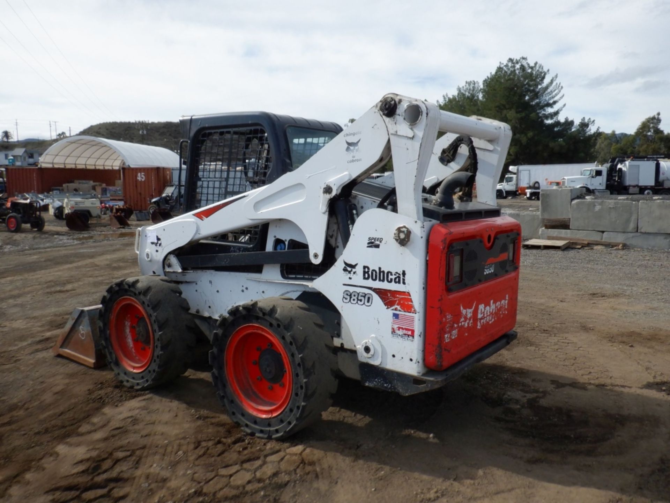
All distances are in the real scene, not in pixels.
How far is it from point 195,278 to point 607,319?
5423mm

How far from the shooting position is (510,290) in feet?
14.3

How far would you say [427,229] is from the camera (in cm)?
339

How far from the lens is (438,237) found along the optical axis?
11.1 feet

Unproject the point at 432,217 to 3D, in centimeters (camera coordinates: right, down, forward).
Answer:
(65, -22, 359)

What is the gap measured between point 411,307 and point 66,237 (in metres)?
18.7

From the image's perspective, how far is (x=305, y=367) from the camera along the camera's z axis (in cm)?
356

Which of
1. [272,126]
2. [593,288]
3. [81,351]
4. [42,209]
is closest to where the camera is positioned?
[272,126]

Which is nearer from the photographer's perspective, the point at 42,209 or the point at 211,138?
the point at 211,138

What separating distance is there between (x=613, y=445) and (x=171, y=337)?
3.47 metres

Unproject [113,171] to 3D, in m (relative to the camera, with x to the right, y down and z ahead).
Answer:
(-17.69, -6.37, 43.44)

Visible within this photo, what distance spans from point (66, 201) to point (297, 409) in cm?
2403

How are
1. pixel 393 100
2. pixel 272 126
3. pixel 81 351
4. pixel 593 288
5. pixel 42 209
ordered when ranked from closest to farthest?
pixel 393 100, pixel 272 126, pixel 81 351, pixel 593 288, pixel 42 209

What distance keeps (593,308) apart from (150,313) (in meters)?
6.18

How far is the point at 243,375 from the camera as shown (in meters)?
4.14

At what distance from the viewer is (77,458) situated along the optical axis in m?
3.72

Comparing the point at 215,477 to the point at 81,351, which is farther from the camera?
the point at 81,351

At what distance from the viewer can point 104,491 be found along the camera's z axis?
332cm

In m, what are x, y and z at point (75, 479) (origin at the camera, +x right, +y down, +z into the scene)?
(-1.65, 1.45, 3.47)

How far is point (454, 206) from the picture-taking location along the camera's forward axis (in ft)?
13.1

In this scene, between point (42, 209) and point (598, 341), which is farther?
point (42, 209)

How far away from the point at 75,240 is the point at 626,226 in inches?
653

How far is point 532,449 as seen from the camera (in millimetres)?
3766
